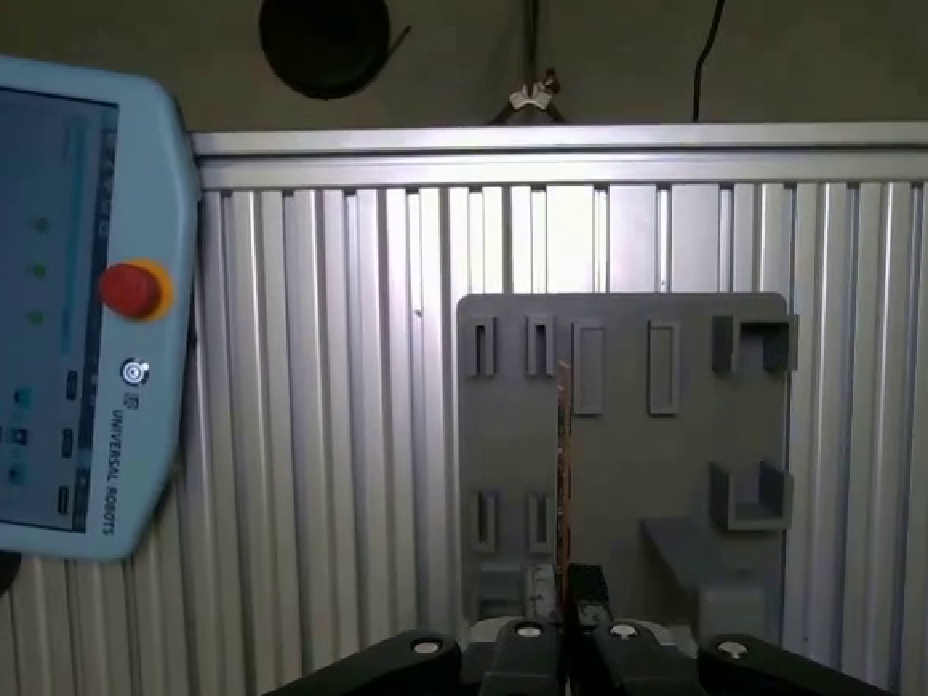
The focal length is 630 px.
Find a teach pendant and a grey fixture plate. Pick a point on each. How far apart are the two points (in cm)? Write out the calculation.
Teach pendant: at (68, 320), depth ≈ 37.8 cm
Grey fixture plate: at (668, 450), depth ≈ 40.2 cm
Offset in the image plane ≈ 37.6 cm
Depth offset = 40.2 - 37.8 = 2.4 cm
Total distance = sqrt(offset in the image plane^2 + depth offset^2) = sqrt(37.6^2 + 2.4^2) = 37.7 cm
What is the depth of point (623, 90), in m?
1.16
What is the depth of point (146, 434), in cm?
38.1
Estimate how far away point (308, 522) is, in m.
0.42
